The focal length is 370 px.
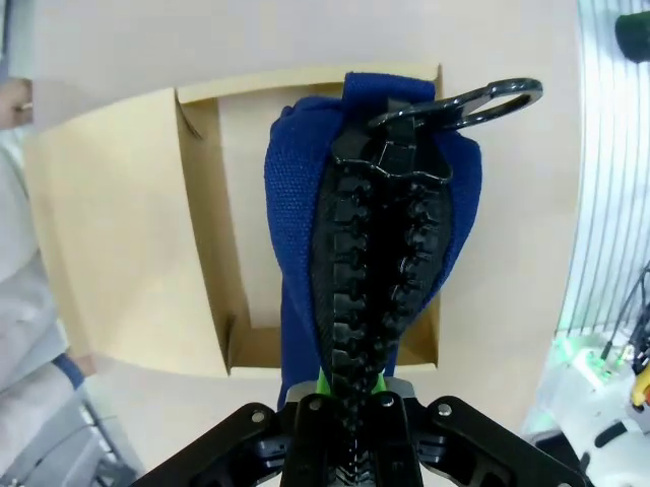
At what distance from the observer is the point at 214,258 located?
0.298 metres

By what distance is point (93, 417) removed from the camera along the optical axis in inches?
63.40

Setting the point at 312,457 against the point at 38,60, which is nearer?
the point at 312,457

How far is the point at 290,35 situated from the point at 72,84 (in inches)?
9.56

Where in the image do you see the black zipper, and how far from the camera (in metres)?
(376,263), 0.098 metres

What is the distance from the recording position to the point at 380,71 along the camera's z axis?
0.711 ft

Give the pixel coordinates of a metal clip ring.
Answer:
[478, 100]

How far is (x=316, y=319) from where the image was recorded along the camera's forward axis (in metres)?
0.101

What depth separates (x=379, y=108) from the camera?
4.12 inches

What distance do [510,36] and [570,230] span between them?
0.685 feet

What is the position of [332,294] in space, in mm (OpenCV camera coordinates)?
(2, 12, 95)

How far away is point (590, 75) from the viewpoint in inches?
15.62

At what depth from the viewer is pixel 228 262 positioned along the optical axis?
33.0 centimetres

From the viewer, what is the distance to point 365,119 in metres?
0.102

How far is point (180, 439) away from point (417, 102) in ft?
1.756

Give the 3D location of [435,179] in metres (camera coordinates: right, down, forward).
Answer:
(0.029, -0.019, 0.093)

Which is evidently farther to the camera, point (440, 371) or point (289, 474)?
point (440, 371)

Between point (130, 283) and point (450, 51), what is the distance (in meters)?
0.349

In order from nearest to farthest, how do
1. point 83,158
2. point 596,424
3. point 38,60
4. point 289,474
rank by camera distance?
point 289,474 → point 83,158 → point 38,60 → point 596,424
